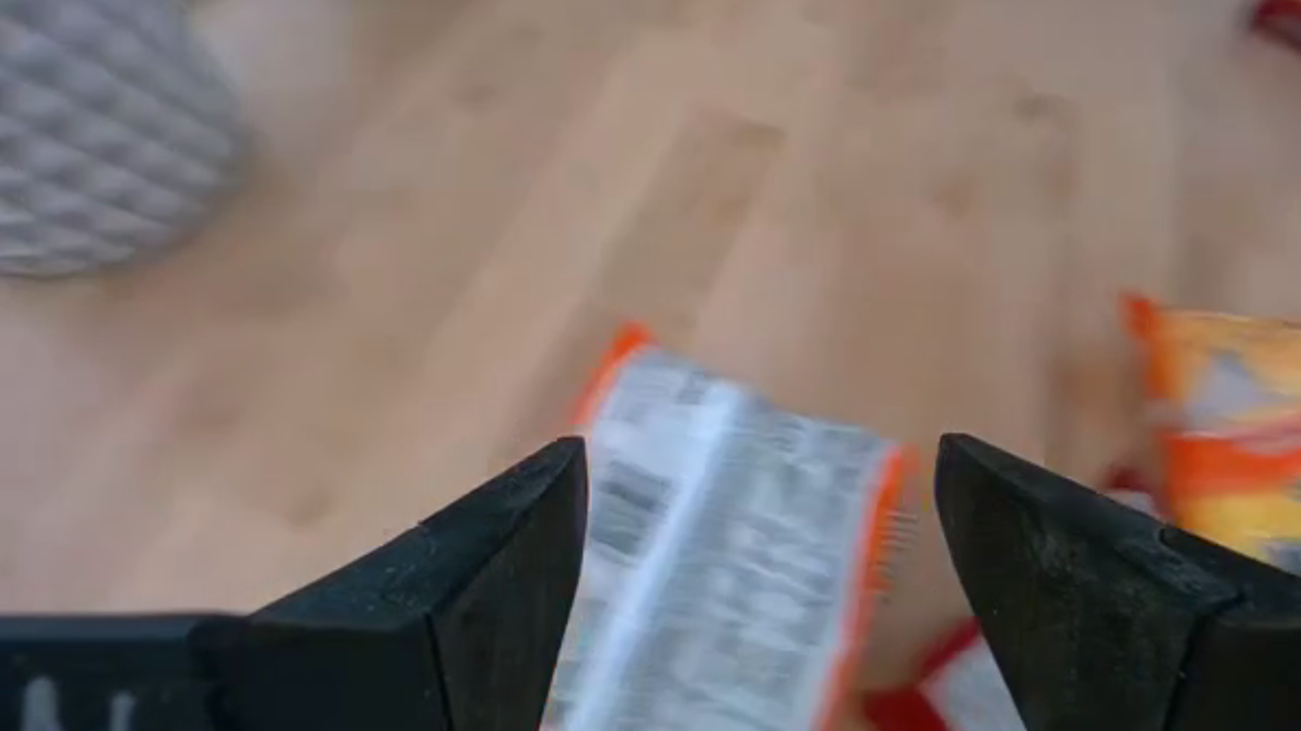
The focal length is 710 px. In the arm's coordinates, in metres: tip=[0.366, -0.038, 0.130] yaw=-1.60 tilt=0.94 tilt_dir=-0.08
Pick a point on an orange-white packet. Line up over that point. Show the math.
Orange-white packet: at (729, 531)
Spot straight below the gripper: (714, 628)
Offset right in the image ≈ 0.004 m
Offset up in the image ≈ 0.027 m
Image right, in the arm's axes = (cos(yaw), sin(yaw)) = (cos(-1.60), sin(-1.60)) = (-0.029, -1.000)
Image up, in the arm's axes = (-sin(yaw), cos(yaw)) = (1.000, -0.029)
Move = offset right × image right + offset up × image up = 0.004 × (-0.029, -1.000) + 0.027 × (1.000, -0.029) = (0.027, -0.005) m
Goal = tip + move = (0.366, -0.038) + (0.027, -0.005) = (0.393, -0.043) m
Distance to move = √(0.027² + (-0.005)²) = 0.027 m
Lined up before moving (within 0.02 m)? 0.027 ≥ 0.02, so no
